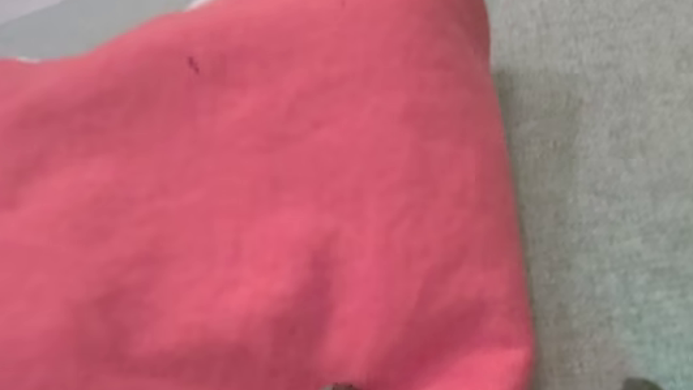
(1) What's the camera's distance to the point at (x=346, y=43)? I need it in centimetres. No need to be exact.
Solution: Close to 12 centimetres.
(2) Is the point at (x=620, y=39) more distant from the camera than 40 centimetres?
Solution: no
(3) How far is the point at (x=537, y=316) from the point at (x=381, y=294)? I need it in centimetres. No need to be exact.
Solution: Looks like 3 centimetres.
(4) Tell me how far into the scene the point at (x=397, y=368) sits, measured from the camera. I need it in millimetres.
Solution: Estimated at 99 millimetres.
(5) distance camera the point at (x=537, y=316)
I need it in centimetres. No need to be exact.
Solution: 10 centimetres, roughly.
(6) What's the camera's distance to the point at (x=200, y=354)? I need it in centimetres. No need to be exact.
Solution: I'd estimate 10 centimetres.
